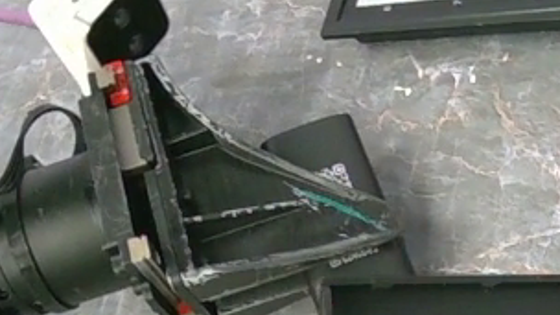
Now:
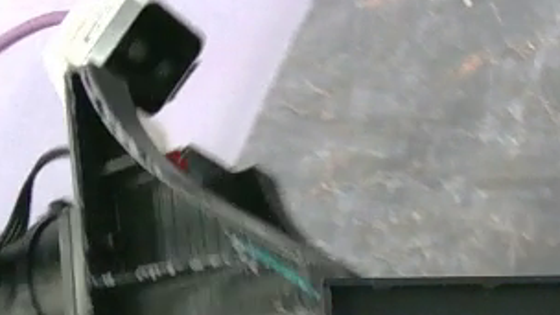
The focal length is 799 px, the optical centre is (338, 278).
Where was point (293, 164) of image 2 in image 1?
[5, 75]
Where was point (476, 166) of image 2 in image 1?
[211, 64]
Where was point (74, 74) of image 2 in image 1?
moved
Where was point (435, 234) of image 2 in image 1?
hidden
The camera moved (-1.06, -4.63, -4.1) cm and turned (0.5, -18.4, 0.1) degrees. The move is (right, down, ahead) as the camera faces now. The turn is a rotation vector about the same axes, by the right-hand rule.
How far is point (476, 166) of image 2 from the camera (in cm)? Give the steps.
Same point in image 1: (211, 64)
Lens distortion: small
With the camera's turn undone = (211, 64) rotated by (-0.5, 18.4, -0.1) degrees = (469, 71)
Parallax in y = 71 - 166 = -95 px
Pixels from centre = 71 - 278 = -207 px
Depth = (focal length × move down - pixels from centre × move ahead) / parallax = (799 × (-4.63) - (-207) × (-4.1)) / (-95) = (-3699.37 - 848.7) / (-95) = -4548.07 / (-95) = 47.9 cm
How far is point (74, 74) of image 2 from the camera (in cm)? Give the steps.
Same point in image 1: it moved, so can't triangulate
Depth ≈ 26.7 cm
